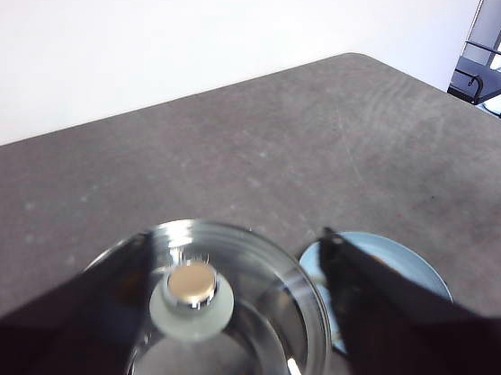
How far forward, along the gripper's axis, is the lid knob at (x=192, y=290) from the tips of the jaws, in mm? The lid knob at (x=192, y=290) is 147 mm ahead.
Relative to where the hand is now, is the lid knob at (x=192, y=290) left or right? Easy: left.
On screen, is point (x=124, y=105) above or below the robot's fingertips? Point (x=124, y=105) appears above the robot's fingertips in the image.
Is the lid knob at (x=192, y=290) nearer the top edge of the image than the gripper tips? No.
